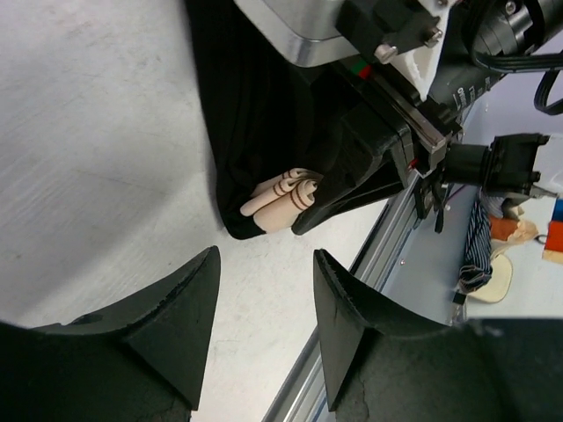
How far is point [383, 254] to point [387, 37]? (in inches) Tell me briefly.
approx 15.2 inches
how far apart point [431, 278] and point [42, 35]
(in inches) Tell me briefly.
About 26.6 inches.
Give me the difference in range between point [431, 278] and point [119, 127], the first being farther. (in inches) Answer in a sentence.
The gap is 19.6 inches.
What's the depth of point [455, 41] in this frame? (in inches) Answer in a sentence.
It's 5.7 inches away.
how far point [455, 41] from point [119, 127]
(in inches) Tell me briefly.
Roughly 6.0 inches.
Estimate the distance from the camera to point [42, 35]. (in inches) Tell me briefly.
Depth: 5.1 inches.
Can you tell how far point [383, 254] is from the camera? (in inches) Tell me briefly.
About 17.3 inches from the camera.
